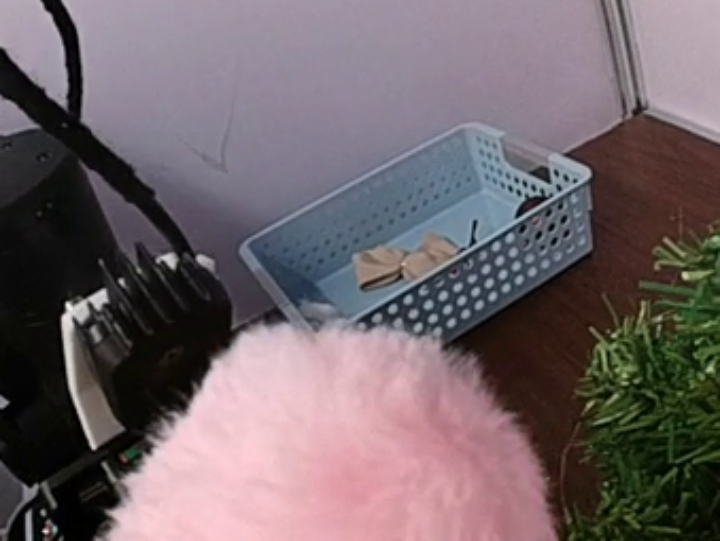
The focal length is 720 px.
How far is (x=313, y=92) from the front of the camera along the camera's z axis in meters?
0.747

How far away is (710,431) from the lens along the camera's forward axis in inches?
7.67

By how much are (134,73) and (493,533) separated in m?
0.691

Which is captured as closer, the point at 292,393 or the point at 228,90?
the point at 292,393

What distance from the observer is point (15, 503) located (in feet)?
2.067

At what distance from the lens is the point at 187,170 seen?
2.399 ft

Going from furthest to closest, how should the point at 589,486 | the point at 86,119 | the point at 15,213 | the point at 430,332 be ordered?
the point at 86,119 > the point at 430,332 > the point at 589,486 > the point at 15,213

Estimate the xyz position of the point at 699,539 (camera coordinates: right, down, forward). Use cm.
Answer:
(10.4, 8.0, 19.1)

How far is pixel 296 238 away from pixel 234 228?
81 mm

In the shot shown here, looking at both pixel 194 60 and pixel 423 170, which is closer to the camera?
pixel 194 60

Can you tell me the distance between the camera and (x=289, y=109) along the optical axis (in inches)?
29.37

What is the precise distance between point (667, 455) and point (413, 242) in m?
0.573

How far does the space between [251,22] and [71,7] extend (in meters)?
0.180

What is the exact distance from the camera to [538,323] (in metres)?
0.608

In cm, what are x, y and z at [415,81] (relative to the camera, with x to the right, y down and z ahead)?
(6.2, -21.1, 78.7)

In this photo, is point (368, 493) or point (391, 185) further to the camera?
point (391, 185)

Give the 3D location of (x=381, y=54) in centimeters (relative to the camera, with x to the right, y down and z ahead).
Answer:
(2.4, -23.4, 75.8)

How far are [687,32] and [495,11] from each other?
0.737ft

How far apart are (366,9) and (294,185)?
207 mm

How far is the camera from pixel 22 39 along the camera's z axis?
1.998ft

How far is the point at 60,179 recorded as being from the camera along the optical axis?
9.14 inches

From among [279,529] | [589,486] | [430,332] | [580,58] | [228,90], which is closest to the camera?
[279,529]

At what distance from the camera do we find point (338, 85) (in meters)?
0.756
